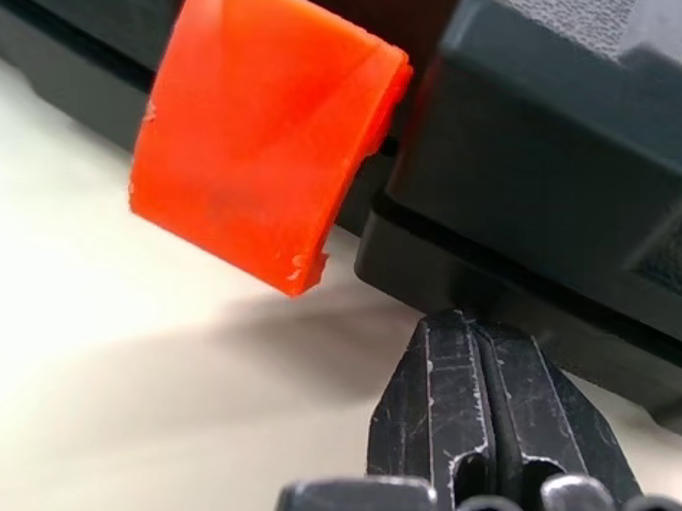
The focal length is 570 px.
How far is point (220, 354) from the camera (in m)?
0.11
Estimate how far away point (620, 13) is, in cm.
6.4
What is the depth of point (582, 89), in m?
0.06
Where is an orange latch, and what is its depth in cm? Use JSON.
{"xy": [275, 94], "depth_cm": 6.5}
